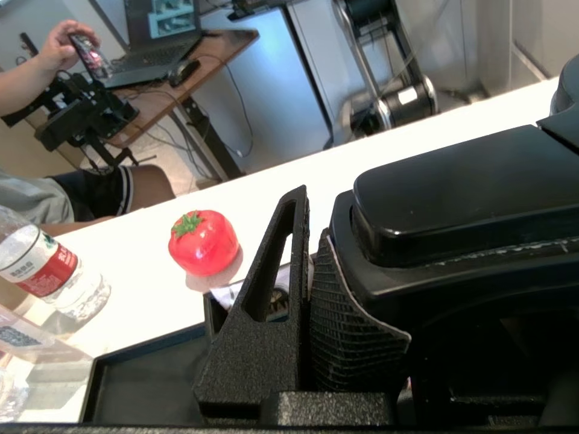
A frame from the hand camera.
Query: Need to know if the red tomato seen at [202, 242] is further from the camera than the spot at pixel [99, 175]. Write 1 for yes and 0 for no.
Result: 0
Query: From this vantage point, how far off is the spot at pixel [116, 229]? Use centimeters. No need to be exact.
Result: approximately 62cm
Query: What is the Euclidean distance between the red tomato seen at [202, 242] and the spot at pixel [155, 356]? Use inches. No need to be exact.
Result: approximately 5in
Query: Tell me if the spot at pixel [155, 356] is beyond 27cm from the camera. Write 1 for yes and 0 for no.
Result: 1
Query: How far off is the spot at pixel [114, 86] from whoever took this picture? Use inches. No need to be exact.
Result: approximately 48in
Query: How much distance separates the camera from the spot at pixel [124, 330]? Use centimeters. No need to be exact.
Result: approximately 47cm
